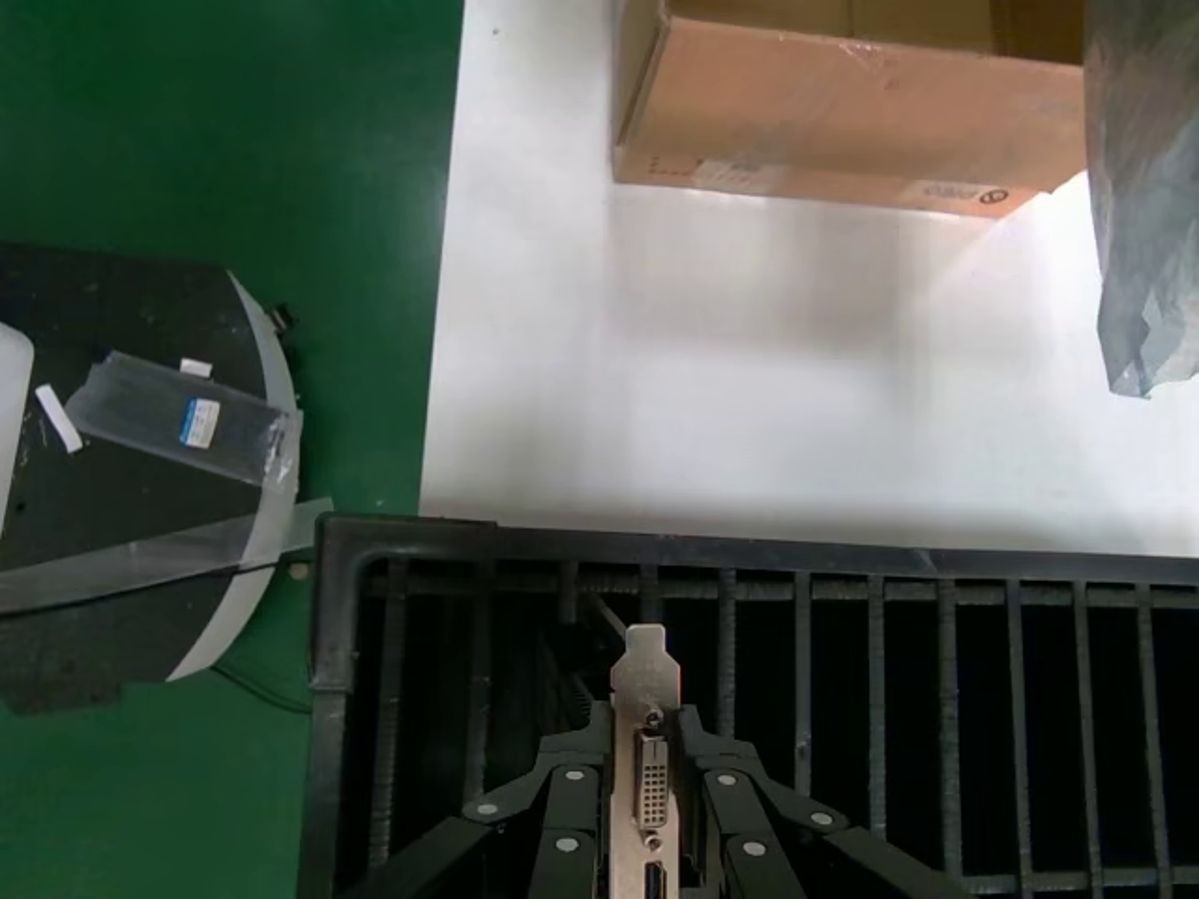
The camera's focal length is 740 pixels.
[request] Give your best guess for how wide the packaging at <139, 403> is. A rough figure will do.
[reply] Probably around 0.09 m.
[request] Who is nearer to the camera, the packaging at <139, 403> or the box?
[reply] That would be the box.
